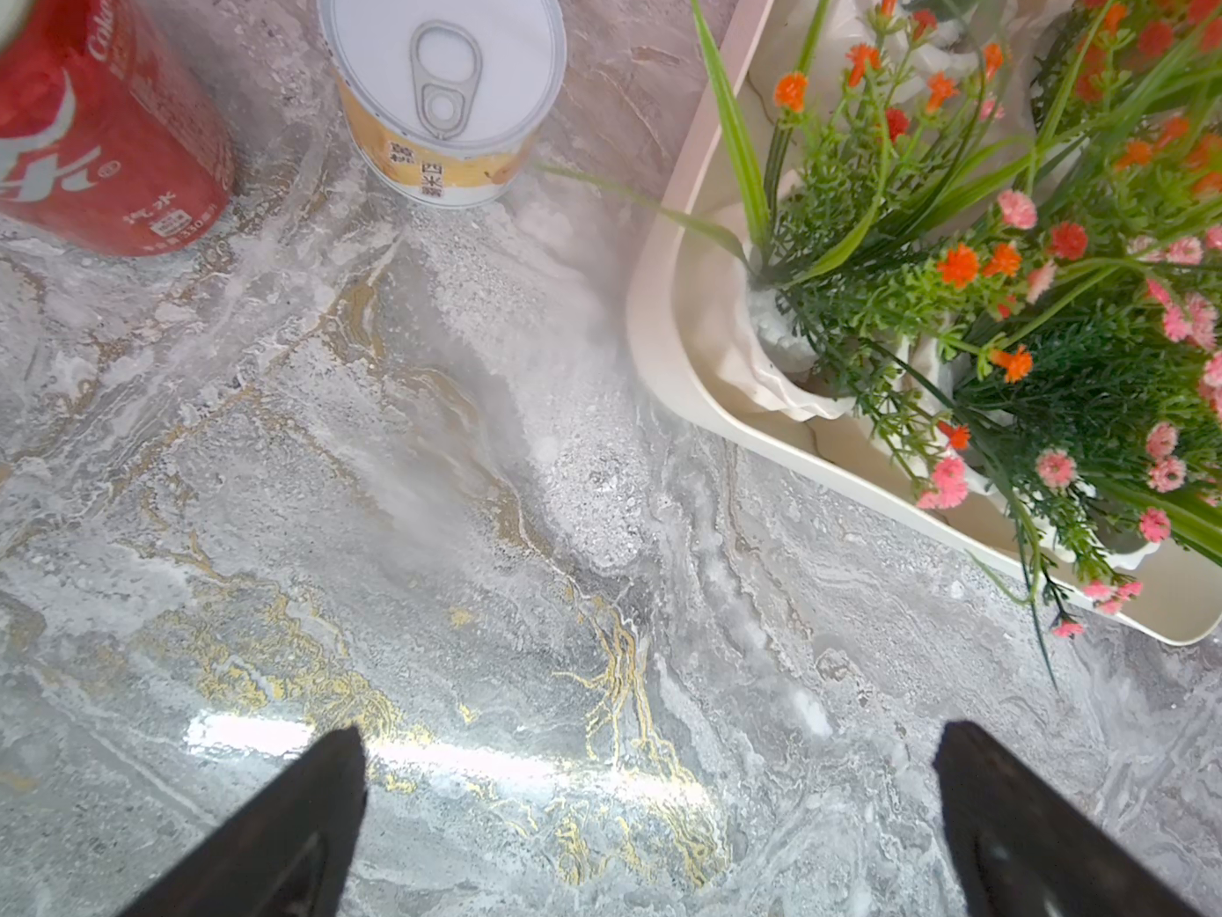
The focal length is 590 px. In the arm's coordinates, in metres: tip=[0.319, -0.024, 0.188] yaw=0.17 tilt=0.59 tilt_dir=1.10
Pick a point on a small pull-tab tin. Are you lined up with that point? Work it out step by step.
Small pull-tab tin: pixel (441, 94)
Where the gripper would land: (504, 538)
Offset right in the image ≈ -0.027 m
Offset up in the image ≈ 0.146 m
Image right, in the arm's axes = (cos(yaw), sin(yaw)) = (cos(0.17), sin(0.17)) = (0.986, 0.169)
Image up, in the arm's axes = (-sin(yaw), cos(yaw)) = (-0.169, 0.986)
Move = offset right × image right + offset up × image up = -0.027 × (0.986, 0.169) + 0.146 × (-0.169, 0.986) = (-0.051, 0.139) m
Target = tip + move = (0.319, -0.024) + (-0.051, 0.139) = (0.268, 0.115) m
Distance to move = √((-0.051)² + 0.139²) = 0.148 m
Lined up (within 0.02 m)? 0.148 ≥ 0.02, so no
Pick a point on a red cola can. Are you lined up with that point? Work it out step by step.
Red cola can: pixel (1, 77)
Where the gripper would land: (504, 538)
Offset right in the image ≈ -0.109 m
Offset up in the image ≈ 0.111 m
Image right, in the arm's axes = (cos(yaw), sin(yaw)) = (cos(0.17), sin(0.17)) = (0.986, 0.169)
Image up, in the arm's axes = (-sin(yaw), cos(yaw)) = (-0.169, 0.986)
Move = offset right × image right + offset up × image up = -0.109 × (0.986, 0.169) + 0.111 × (-0.169, 0.986) = (-0.126, 0.091) m
Target = tip + move = (0.319, -0.024) + (-0.126, 0.091) = (0.193, 0.067) m
Distance to move = √((-0.126)² + 0.091²) = 0.155 m
Lined up (within 0.02 m)? 0.155 ≥ 0.02, so no
